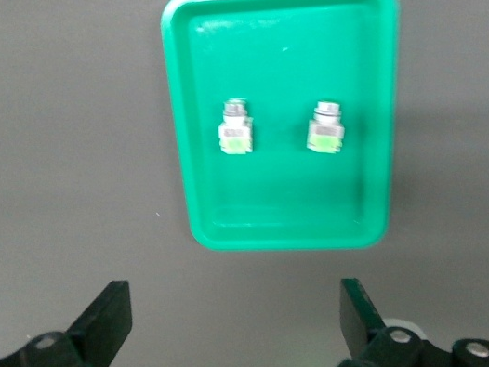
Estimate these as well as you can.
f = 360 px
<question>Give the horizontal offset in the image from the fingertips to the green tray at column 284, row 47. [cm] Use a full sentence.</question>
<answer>Lining my fingers up with the green tray at column 284, row 47 takes a sideways move of 4.1 cm to the right.</answer>
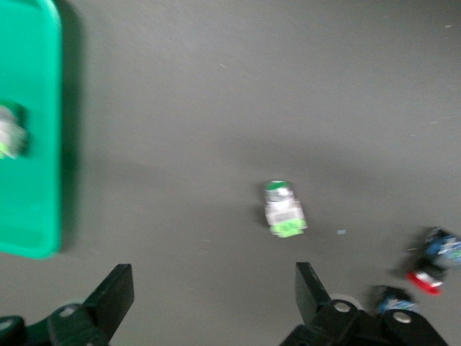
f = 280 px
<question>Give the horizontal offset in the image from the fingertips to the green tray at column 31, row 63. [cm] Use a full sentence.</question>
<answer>Lining my fingers up with the green tray at column 31, row 63 takes a sideways move of 22.2 cm to the left.</answer>
